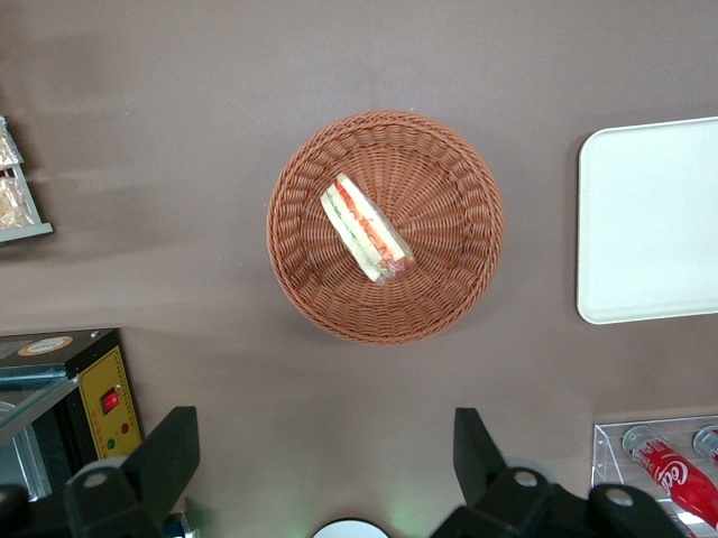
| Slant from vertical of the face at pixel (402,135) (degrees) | 27 |
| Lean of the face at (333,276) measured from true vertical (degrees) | 88 |
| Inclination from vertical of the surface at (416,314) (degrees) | 40 |
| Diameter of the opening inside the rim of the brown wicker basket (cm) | 27.3 |
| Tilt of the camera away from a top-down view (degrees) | 14 |
